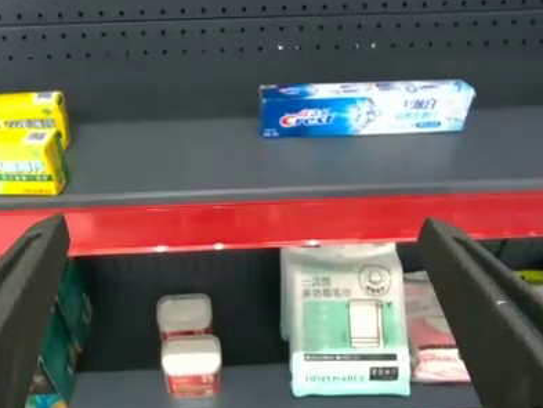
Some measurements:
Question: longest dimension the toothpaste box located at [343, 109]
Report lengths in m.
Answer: 0.19 m.

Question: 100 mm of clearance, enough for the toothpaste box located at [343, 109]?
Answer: Yep.

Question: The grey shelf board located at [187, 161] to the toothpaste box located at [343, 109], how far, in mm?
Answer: 154 mm.

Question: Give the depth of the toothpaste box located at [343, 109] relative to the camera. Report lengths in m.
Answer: 0.43 m.

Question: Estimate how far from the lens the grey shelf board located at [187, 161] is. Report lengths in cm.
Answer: 42 cm.

